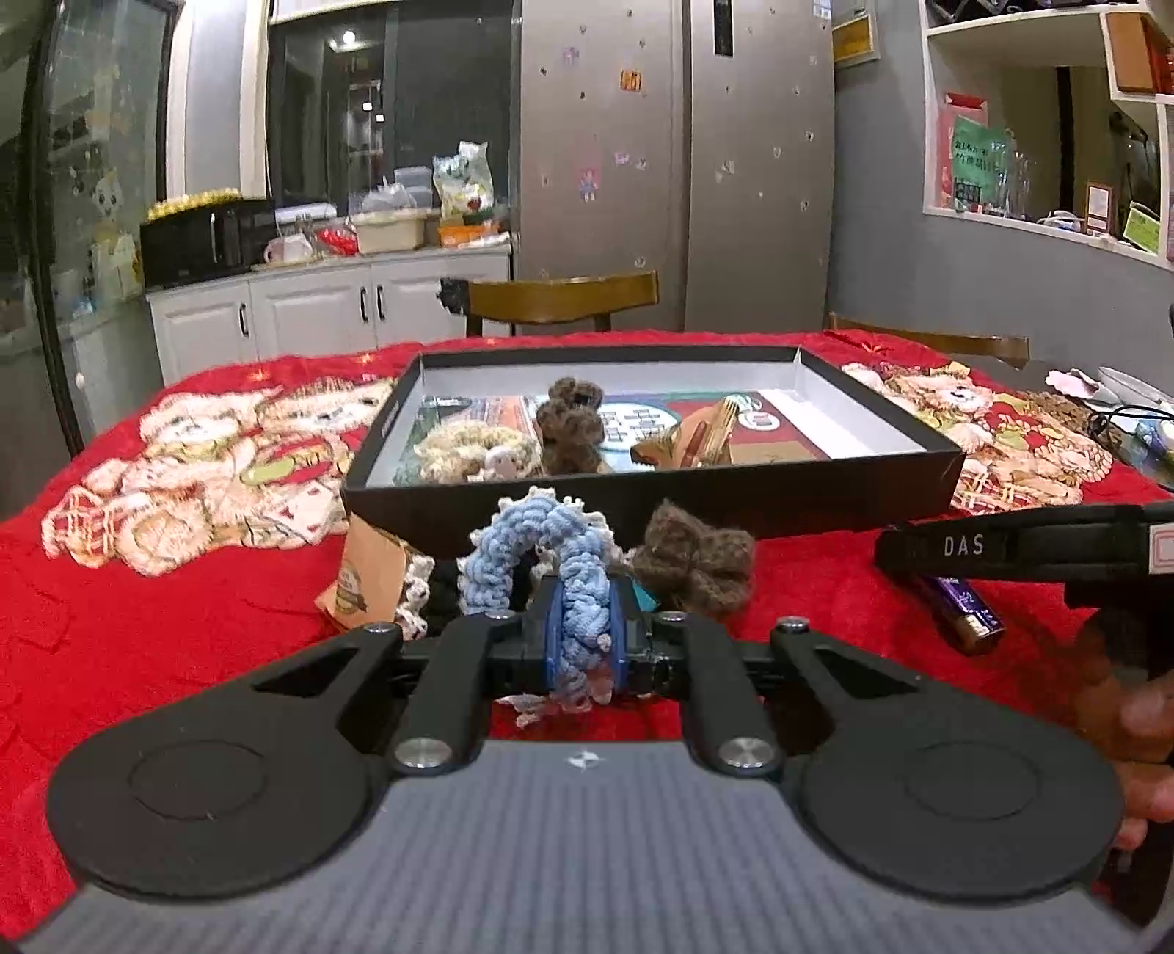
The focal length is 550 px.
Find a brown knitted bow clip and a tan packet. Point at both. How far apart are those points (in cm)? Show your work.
Brown knitted bow clip: pixel (569, 426), depth: about 29.4 cm
Tan packet: pixel (698, 441), depth: about 27.4 cm
Gap in the image plane: about 6.6 cm
Depth gap = 29.4 - 27.4 = 2.0 cm
Straight-line distance = sqrt(gap in the image plane^2 + depth gap^2) = sqrt(6.6^2 + 2.0^2) = 6.9 cm
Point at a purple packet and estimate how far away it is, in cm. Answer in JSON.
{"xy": [962, 613], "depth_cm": 18.6}
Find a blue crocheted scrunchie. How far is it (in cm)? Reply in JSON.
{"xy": [544, 539], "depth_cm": 16.5}
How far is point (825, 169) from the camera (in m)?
1.371
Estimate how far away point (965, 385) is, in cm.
49.8
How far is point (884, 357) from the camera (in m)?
0.587
